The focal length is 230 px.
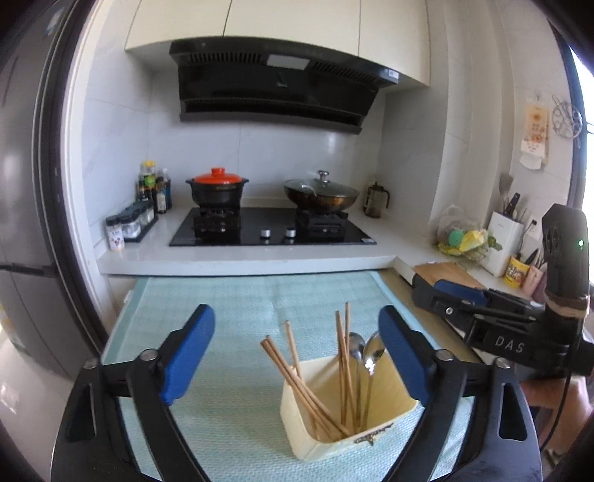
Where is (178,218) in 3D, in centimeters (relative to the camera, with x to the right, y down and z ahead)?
(-50.4, -11.5, 89.9)

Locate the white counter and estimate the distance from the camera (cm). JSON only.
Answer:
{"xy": [244, 255], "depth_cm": 67.4}

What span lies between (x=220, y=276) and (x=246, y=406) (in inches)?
16.03

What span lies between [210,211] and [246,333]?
53.2 cm

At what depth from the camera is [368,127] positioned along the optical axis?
111.7 cm

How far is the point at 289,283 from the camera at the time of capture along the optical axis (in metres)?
0.66

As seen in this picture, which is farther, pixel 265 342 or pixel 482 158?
pixel 482 158

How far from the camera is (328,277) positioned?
2.311 ft

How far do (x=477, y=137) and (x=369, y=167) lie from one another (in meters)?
0.65

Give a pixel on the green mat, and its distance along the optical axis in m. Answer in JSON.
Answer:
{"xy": [230, 307], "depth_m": 0.540}

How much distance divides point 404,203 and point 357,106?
524 mm

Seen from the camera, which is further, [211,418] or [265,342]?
[211,418]

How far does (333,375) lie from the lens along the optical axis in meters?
0.30

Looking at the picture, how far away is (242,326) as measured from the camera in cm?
49.0

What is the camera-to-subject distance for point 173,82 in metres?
0.79

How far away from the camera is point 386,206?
116.0 centimetres

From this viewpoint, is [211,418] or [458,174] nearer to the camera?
[211,418]

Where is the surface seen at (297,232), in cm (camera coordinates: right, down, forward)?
(1.0, -5.0, 87.1)

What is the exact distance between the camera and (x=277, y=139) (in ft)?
3.47

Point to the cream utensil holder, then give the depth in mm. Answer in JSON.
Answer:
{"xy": [345, 412], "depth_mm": 269}
